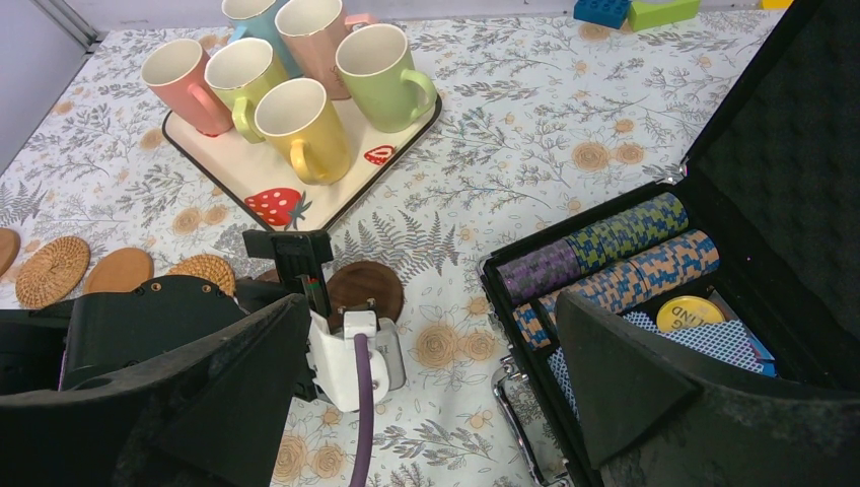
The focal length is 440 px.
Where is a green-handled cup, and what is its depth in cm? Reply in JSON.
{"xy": [389, 88], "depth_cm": 47.3}
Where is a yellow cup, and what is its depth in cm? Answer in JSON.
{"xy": [317, 156], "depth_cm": 47.3}
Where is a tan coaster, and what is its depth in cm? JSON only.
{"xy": [55, 268], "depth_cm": 55.7}
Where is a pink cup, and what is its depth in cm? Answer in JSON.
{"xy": [174, 65], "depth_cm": 54.7}
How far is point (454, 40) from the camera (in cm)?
60.8
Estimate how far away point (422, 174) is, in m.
0.52
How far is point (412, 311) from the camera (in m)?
0.44
